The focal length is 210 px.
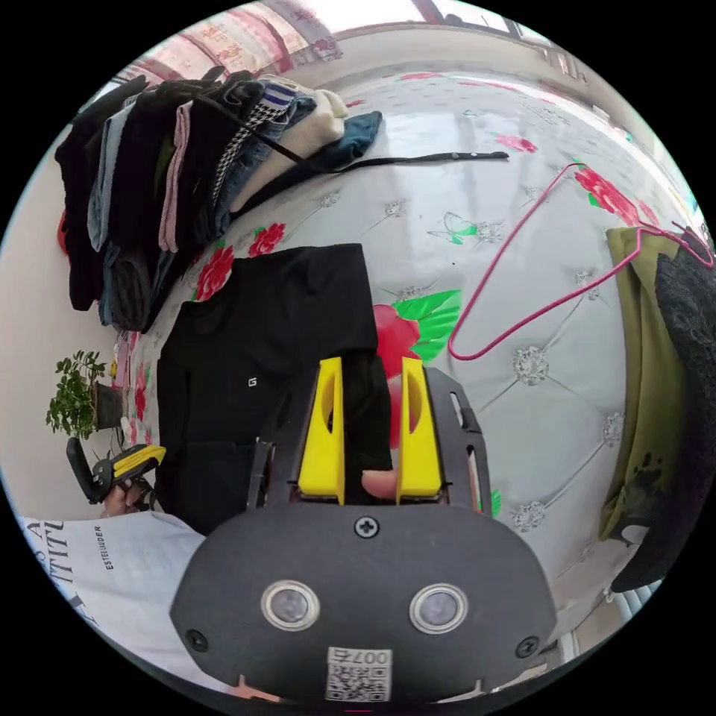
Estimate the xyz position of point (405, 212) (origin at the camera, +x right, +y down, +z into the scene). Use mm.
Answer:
(52, -181, 206)

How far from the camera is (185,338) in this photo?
0.330m

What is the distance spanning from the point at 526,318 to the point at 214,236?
565mm

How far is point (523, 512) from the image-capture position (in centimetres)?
12.2

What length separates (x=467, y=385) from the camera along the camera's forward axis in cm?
15.9

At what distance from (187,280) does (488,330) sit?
623mm

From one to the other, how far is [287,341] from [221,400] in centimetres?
14.8

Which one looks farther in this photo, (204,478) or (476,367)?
(204,478)

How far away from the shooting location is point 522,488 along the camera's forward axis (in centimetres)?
12.8

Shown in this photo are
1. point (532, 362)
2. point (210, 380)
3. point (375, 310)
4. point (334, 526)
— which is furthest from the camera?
point (210, 380)

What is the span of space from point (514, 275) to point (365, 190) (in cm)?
22.6

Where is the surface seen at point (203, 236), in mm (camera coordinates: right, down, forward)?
(-332, -275, 319)

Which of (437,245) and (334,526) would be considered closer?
(334,526)

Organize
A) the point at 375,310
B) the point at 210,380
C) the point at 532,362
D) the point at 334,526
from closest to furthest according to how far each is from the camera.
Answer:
1. the point at 334,526
2. the point at 532,362
3. the point at 375,310
4. the point at 210,380

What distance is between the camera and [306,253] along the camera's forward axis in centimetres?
22.0

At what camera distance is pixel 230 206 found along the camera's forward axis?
301mm

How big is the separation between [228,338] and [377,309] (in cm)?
22.2

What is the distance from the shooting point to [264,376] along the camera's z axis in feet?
0.763

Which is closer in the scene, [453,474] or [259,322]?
[453,474]

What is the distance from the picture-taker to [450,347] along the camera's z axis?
0.168 m

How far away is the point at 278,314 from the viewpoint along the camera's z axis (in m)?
0.232

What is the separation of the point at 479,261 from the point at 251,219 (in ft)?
1.352

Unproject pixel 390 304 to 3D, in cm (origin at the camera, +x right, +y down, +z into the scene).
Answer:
(2.8, -5.9, 19.4)
